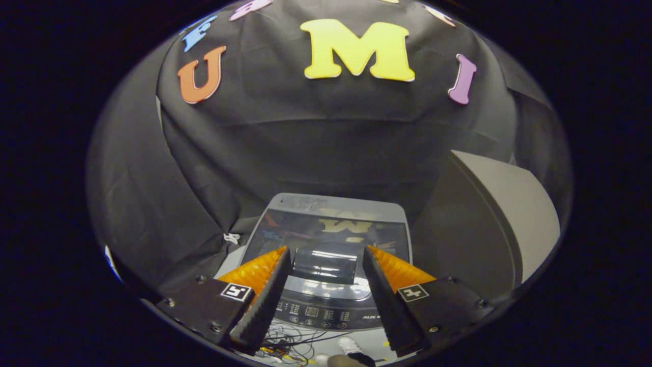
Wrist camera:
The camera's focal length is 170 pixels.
The depth at pixel [419, 148] is 59.6 centimetres.
A string stretched from pixel [419, 148] to pixel [206, 172] would measure 107.6 centimetres.
Pixel [206, 172] is at a depth of 75.0 centimetres.
Weighing pixel [393, 142] against pixel [344, 108] for camera distance, the nearer is pixel [344, 108].
Between pixel [255, 91] and pixel [443, 286], the nearer to the camera turns out to be pixel [443, 286].
Pixel [362, 230] has a depth from the camera of 36.1 centimetres.
